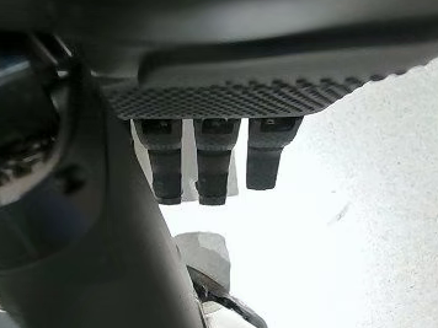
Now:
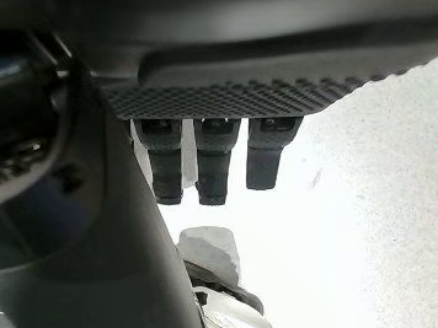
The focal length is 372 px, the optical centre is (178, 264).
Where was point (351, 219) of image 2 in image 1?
[371, 258]
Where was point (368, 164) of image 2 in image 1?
[397, 206]
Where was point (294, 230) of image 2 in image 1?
[312, 259]
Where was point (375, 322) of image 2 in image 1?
out of view
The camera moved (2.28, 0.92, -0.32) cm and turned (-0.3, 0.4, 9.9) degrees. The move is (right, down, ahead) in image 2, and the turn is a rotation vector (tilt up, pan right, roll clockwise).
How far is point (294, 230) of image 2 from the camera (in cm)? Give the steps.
Match in image 1: (312, 259)
Lens distortion: small
Corrected for the turn = (312, 259) rotated by (0.3, -0.4, -9.9) degrees = (306, 234)
Disparity in x = 306 - 294 = 12 px
Pixels from centre = 306 - 178 = 128 px
Depth = (focal length * move right - pixels from centre * move ahead) / disparity = (372 * 2.28 - 128 * (-0.32)) / 12 = (848.16 - (-40.96)) / 12 = 889.12 / 12 = 74.1 cm
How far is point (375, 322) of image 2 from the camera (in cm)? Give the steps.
Match in image 1: out of view, so can't triangulate
Depth by eye ~ 70.6 cm
